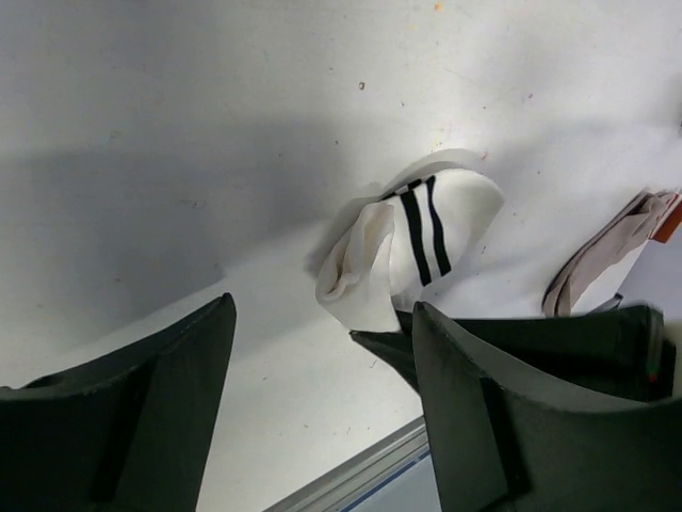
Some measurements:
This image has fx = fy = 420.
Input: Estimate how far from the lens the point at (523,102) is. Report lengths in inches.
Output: 9.0 inches
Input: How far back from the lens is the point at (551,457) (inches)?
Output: 2.1 inches
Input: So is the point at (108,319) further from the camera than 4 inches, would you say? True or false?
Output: True
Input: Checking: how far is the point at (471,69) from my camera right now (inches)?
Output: 7.5 inches
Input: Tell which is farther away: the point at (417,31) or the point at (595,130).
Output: The point at (595,130)
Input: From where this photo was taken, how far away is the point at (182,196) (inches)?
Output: 5.4 inches
